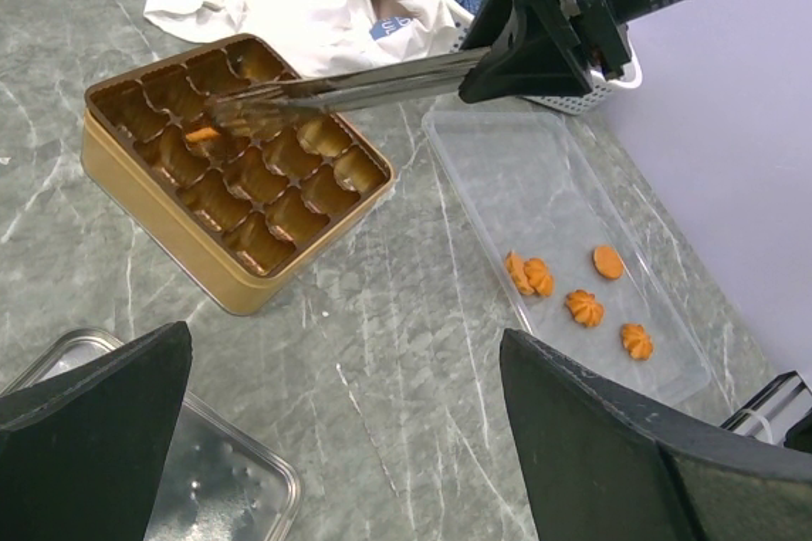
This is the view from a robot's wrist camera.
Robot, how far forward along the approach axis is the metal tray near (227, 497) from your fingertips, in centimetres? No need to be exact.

3

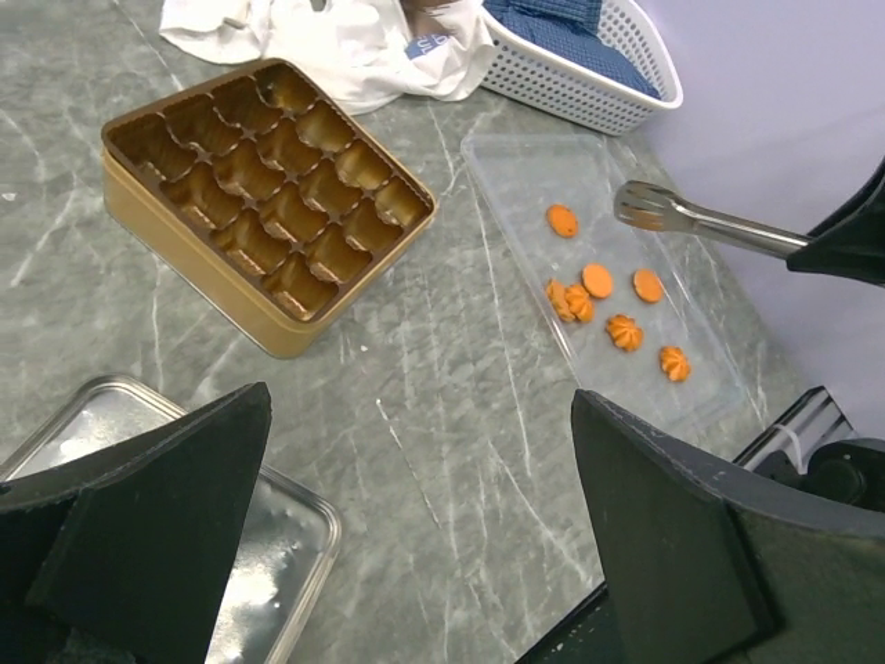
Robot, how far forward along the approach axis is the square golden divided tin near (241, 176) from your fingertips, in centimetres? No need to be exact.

26

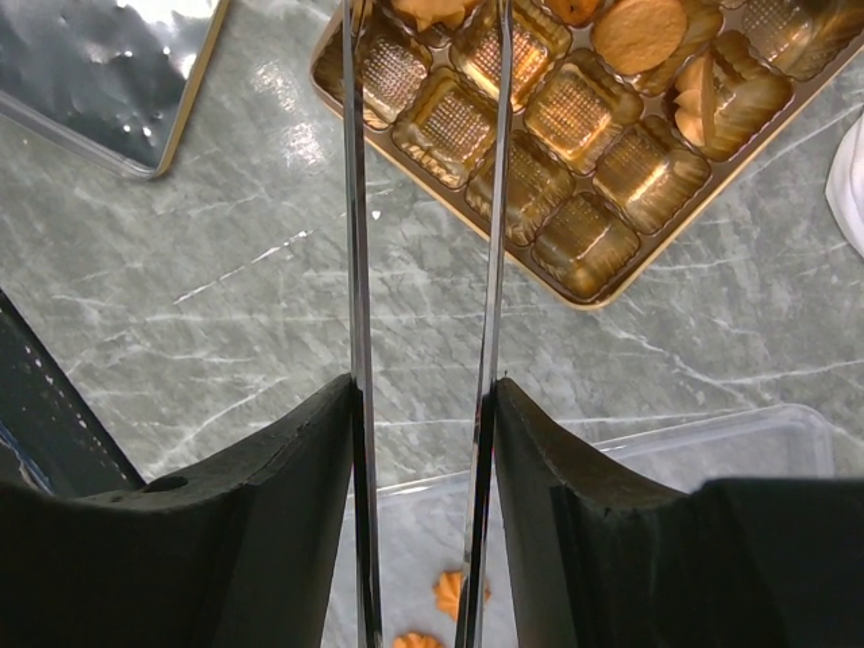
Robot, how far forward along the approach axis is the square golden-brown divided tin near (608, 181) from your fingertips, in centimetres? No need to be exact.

15

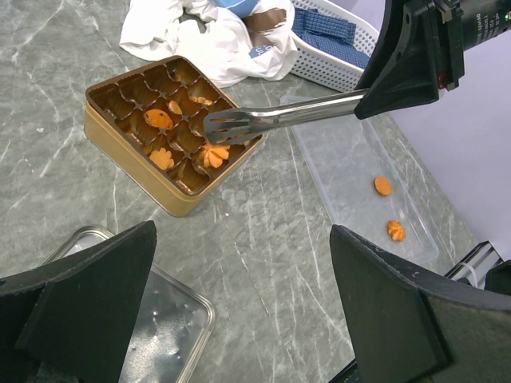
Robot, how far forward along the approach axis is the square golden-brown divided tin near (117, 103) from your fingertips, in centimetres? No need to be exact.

26

